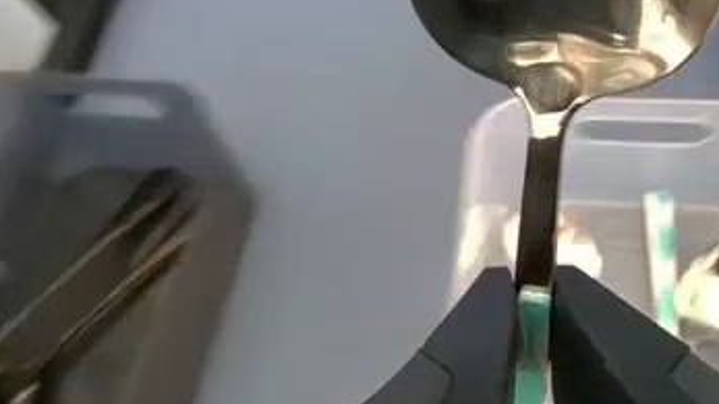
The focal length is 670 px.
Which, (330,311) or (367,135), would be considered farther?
(367,135)

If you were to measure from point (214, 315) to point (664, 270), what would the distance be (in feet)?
0.709

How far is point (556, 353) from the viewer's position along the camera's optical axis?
9.0cm

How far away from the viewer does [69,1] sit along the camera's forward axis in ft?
1.533

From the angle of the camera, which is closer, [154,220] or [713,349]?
[713,349]

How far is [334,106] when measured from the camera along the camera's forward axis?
0.390 meters

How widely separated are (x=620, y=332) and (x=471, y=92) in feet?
1.000

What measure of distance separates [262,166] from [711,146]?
23.4cm

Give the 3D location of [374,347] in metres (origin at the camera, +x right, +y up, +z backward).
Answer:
(0.008, -0.069, -0.324)

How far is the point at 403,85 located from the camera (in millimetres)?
383

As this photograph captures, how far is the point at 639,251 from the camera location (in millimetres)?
307

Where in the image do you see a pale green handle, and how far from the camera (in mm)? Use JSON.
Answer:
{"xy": [664, 241], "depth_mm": 304}

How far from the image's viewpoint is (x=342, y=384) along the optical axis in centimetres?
32.1

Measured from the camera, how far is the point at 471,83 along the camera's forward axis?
37.2 cm

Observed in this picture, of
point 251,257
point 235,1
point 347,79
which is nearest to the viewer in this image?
point 251,257

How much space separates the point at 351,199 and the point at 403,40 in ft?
0.347

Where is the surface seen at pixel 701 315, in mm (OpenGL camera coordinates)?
(154, -52, -285)

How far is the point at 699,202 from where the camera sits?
30.1cm
